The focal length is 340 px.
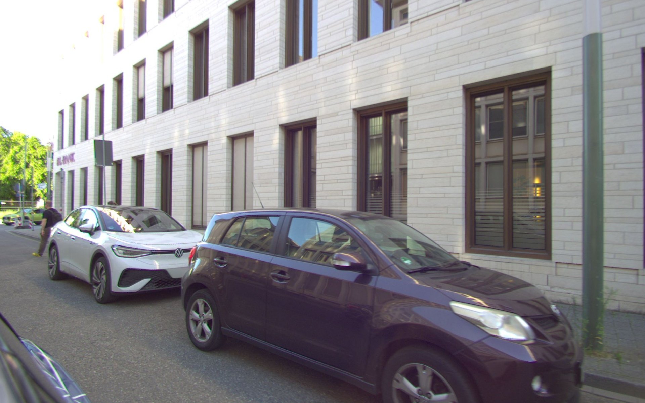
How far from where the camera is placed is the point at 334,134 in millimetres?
7894

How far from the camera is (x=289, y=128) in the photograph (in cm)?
925

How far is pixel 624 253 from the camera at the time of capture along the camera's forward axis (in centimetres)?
468

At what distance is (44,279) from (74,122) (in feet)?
60.6

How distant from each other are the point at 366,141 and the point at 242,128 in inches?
163

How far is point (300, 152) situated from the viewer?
9.52m

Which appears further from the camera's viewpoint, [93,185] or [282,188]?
[93,185]

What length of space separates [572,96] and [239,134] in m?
8.19

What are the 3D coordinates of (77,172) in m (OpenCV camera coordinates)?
(-14.41, -1.64, 20.09)

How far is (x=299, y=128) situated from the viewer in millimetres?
9285

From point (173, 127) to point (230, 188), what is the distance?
419 cm

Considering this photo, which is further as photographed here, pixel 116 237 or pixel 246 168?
pixel 246 168

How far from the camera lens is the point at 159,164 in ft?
45.1

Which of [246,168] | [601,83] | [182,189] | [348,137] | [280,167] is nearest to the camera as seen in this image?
[601,83]

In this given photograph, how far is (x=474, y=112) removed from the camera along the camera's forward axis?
6.21 meters

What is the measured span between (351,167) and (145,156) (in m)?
10.5

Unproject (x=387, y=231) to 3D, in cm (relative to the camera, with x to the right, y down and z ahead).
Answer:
(58, 25, 279)

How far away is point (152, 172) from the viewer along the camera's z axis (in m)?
13.8

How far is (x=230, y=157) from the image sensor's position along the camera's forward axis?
35.1 feet

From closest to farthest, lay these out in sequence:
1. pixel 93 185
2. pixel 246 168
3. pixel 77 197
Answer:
pixel 246 168 → pixel 93 185 → pixel 77 197

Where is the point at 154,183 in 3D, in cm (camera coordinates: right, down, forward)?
(-666, -66, 1368)

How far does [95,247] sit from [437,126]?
20.7ft

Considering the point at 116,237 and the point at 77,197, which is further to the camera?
the point at 77,197
